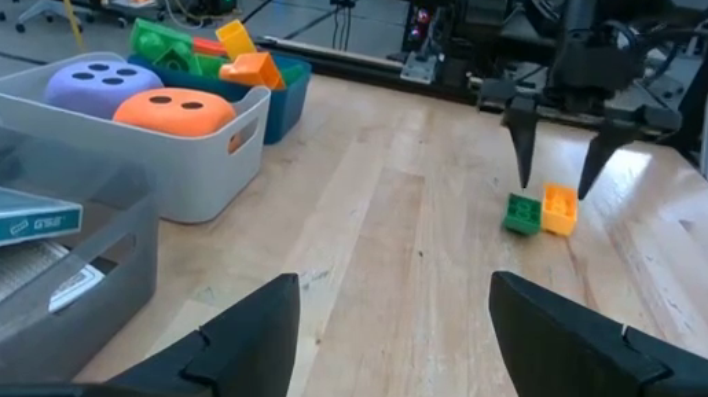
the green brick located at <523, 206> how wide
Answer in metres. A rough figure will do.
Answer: 0.03 metres
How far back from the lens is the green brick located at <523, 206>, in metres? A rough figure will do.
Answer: 0.43 metres
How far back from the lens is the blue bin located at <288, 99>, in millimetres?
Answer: 493 millimetres
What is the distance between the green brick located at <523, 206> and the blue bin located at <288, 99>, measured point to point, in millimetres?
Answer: 272 millimetres
